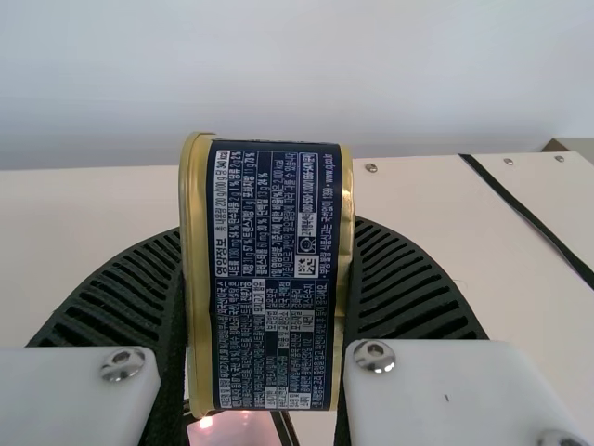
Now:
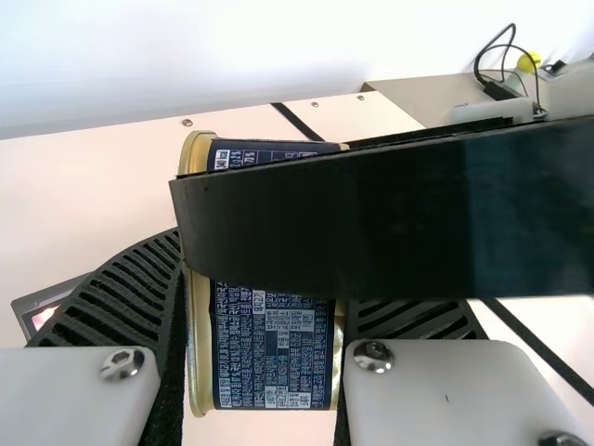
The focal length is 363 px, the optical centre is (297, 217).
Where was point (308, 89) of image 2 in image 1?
[492, 140]
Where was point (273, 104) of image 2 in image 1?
[462, 156]
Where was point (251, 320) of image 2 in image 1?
moved
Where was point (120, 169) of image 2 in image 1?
hidden
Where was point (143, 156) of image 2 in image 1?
hidden
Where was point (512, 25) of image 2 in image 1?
out of view
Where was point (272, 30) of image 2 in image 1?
[479, 67]
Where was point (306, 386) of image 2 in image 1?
moved
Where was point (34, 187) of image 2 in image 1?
hidden
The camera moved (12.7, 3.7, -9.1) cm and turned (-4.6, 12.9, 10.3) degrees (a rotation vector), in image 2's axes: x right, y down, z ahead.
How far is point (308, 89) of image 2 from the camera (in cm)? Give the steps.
Same point in image 1: (492, 140)
Lens distortion: small
Without the rotation = (492, 140) rotated by (4.6, -12.9, -10.3) degrees = (382, 92)
Disparity in x = 382 − 308 = 74 px
Pixels from centre = 382 − 297 = 85 px
Depth = (focal length × move right − pixels from centre × move ahead) / disparity = (363 × 12.7 − 85 × (-9.1)) / 74 = (4610.1 − (-773.5)) / 74 = 5383.6 / 74 = 72.8 cm
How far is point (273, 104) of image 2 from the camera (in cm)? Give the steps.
Same point in image 1: (462, 156)
Lens distortion: small
Without the rotation = (462, 156) rotated by (4.6, -12.9, -10.3) degrees = (359, 111)
Disparity in x = 359 − 273 = 86 px
Pixels from centre = 359 − 297 = 62 px
Depth = (focal length × move right − pixels from centre × move ahead) / disparity = (363 × 12.7 − 62 × (-9.1)) / 86 = (4610.1 − (-564.2)) / 86 = 5174.3 / 86 = 60.2 cm
